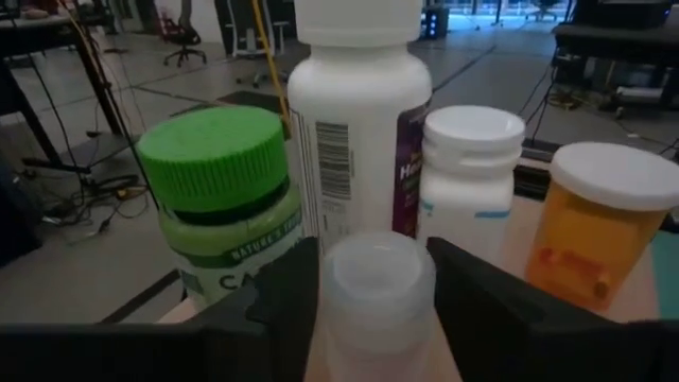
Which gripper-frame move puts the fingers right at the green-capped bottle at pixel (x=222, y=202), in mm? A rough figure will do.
45 mm left, 19 mm up and 4 mm back
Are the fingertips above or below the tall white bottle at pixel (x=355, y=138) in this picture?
Below
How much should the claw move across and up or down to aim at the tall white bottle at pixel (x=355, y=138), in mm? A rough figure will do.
5 mm left and 30 mm up
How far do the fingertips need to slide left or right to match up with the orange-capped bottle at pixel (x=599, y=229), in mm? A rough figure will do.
92 mm right
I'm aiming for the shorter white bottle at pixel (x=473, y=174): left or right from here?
Right
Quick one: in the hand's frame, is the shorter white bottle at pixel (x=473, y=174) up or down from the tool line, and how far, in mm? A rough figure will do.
17 mm up
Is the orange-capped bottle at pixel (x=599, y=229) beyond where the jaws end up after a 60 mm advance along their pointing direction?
No
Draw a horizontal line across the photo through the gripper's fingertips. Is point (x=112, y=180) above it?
Yes
